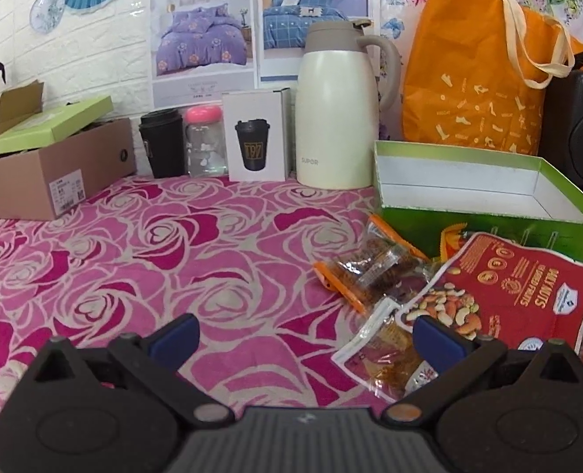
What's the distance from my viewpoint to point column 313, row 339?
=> 8.9 in.
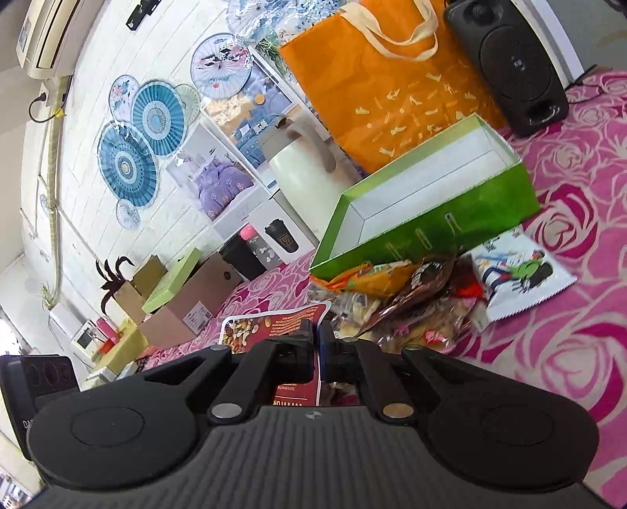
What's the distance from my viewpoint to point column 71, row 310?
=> 65.5 in.
